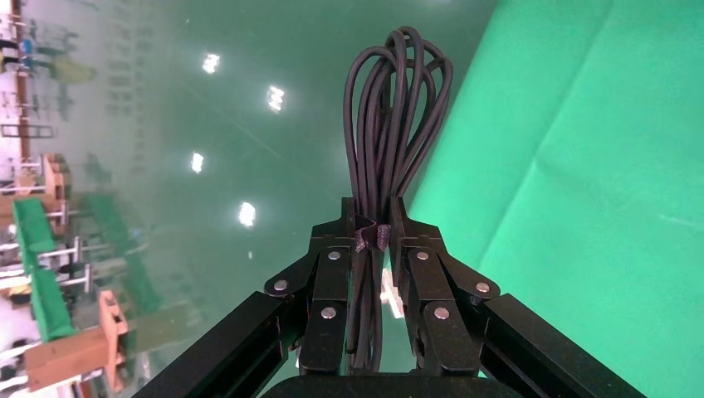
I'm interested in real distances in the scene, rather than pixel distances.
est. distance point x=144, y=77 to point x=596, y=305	114.1 cm
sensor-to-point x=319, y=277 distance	10.9 cm
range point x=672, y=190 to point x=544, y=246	12.0 cm
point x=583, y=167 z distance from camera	35.7 cm
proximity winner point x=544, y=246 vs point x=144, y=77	point x=544, y=246
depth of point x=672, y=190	31.6 cm
